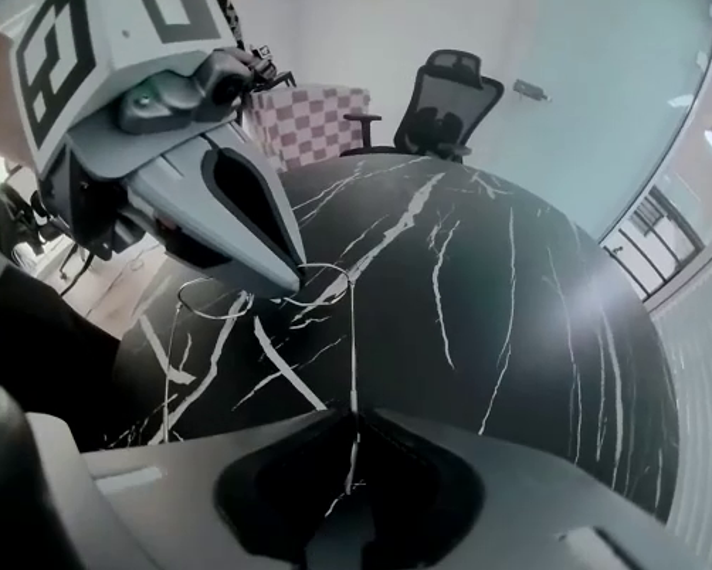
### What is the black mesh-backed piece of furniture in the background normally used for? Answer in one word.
Sitting

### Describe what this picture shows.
Two robot grippers, one holding a pair of thin wire-rimmed glasses, are over a black table with white marble-like veins, with a mesh office chair and a checkered surface in the background.

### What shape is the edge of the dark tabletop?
The tabletop has a rounded, curved edge.

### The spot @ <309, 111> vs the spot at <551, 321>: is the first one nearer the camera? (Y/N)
N

